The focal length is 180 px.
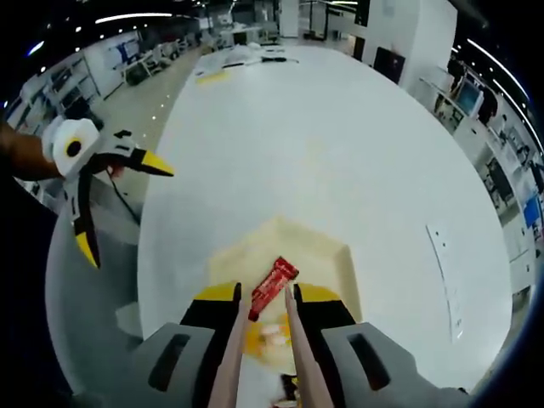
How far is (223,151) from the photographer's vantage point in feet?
1.252

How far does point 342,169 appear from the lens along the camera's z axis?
1.139ft

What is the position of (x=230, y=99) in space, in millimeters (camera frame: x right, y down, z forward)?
(-127, -350, 514)

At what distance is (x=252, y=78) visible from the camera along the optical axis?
61.3cm

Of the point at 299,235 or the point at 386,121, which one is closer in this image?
the point at 299,235

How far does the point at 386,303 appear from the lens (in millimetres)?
213

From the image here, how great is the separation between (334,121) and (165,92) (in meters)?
3.610

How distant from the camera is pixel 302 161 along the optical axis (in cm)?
36.0

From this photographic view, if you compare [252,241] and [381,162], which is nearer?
[252,241]

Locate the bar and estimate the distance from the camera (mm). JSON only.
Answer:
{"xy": [272, 287], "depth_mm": 223}

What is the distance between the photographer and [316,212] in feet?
0.984

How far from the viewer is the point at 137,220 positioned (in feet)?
0.999

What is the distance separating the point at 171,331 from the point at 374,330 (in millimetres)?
83

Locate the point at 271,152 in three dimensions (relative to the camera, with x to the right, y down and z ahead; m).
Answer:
(0.005, -0.113, 0.374)

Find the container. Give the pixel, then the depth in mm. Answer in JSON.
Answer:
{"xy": [340, 263], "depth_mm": 239}

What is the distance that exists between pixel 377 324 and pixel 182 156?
0.515 m

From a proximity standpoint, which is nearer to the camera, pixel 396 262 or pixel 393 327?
pixel 393 327

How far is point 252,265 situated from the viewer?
0.828 feet

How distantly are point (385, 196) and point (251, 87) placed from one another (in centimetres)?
57.6
